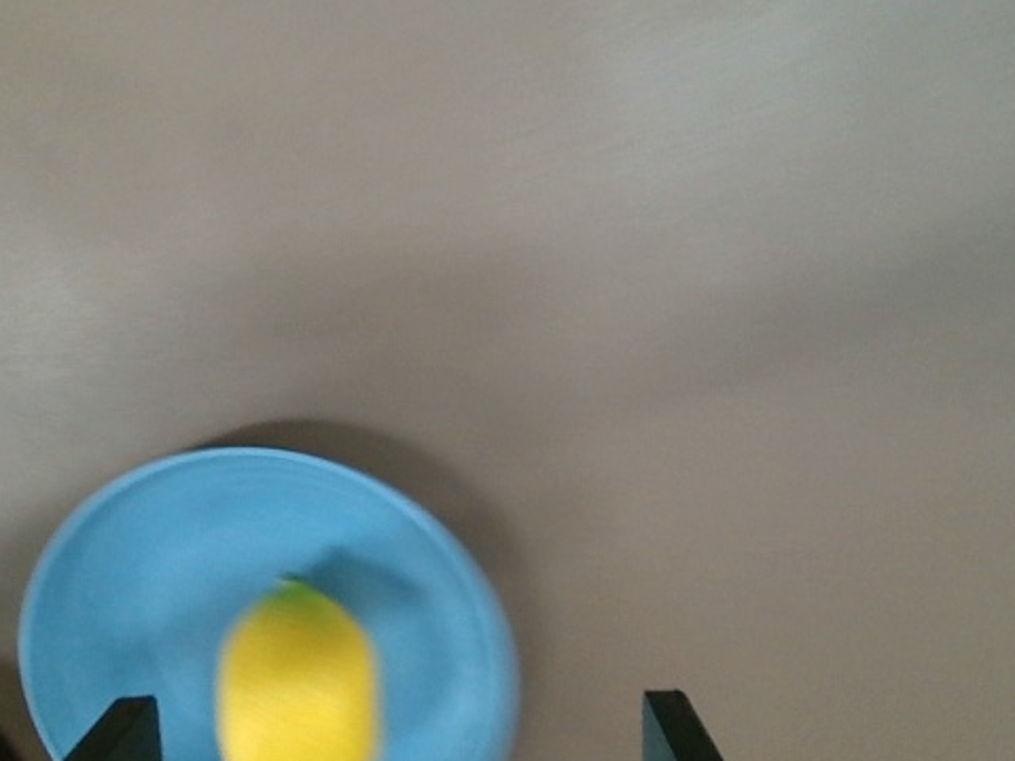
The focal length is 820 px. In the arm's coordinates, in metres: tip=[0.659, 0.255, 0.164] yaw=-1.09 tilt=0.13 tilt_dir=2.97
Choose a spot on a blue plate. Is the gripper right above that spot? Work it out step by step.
Blue plate: at (179, 545)
Where the gripper would land: (460, 462)
Gap right in the image: about -0.115 m
Gap up in the image: about -0.032 m
Image right, in the arm's axes = (cos(yaw), sin(yaw)) = (cos(-1.09), sin(-1.09)) = (0.462, -0.887)
Image up, in the arm's axes = (-sin(yaw), cos(yaw)) = (0.887, 0.462)
Move = gap right * image right + gap up * image up = -0.115 * (0.462, -0.887) + (-0.032) * (0.887, 0.462) = (-0.082, 0.087) m
New position = tip + move = (0.659, 0.255) + (-0.082, 0.087) = (0.577, 0.342) m
Distance to move = sqrt((-0.082)^2 + 0.087^2) = 0.120 m
Lined up (within 0.02 m)? 0.120 >= 0.02, so no
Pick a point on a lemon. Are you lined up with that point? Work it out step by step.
Lemon: at (299, 726)
Where the gripper would land: (460, 462)
Gap right in the image: about -0.055 m
Gap up in the image: about -0.081 m
Image right, in the arm's axes = (cos(yaw), sin(yaw)) = (cos(-1.09), sin(-1.09)) = (0.462, -0.887)
Image up, in the arm's axes = (-sin(yaw), cos(yaw)) = (0.887, 0.462)
Move = gap right * image right + gap up * image up = -0.055 * (0.462, -0.887) + (-0.081) * (0.887, 0.462) = (-0.097, 0.011) m
New position = tip + move = (0.659, 0.255) + (-0.097, 0.011) = (0.562, 0.266) m
Distance to move = sqrt((-0.097)^2 + 0.011^2) = 0.098 m
Lined up (within 0.02 m)? 0.098 >= 0.02, so no
